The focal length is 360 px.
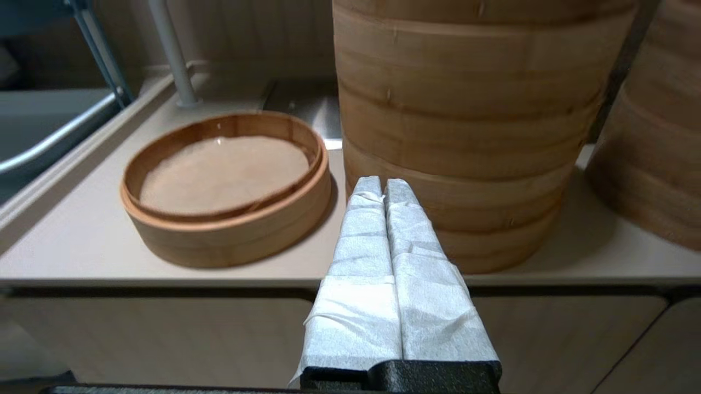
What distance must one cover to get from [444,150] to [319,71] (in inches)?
27.28

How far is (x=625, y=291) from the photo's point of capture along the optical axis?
0.41 meters

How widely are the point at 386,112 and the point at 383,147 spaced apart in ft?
0.12

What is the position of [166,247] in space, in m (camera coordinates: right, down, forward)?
(-0.217, 0.053, 0.416)

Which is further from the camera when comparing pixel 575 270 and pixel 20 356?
pixel 20 356

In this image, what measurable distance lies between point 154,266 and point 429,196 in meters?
0.34

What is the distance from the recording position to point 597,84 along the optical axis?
290 millimetres

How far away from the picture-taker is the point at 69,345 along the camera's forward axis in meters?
0.52

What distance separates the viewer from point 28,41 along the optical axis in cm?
91.9

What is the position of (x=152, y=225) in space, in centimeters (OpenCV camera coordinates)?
(-22.3, 2.7, 39.8)

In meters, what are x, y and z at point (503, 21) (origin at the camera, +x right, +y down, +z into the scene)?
(0.105, -0.125, 0.243)

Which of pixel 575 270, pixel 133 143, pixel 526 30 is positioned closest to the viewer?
pixel 526 30

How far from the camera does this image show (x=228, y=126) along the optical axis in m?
0.60

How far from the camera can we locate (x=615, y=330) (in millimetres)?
445

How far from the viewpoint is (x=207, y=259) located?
41.8 centimetres

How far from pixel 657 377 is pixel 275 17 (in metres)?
1.02

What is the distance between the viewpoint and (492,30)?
248mm

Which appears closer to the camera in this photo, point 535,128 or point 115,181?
point 535,128

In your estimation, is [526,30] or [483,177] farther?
[483,177]

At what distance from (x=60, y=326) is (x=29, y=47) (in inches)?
33.69

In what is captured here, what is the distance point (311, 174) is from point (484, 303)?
0.26m

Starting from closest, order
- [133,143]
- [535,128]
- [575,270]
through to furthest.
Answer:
[535,128] → [575,270] → [133,143]

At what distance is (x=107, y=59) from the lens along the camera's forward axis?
0.76 metres
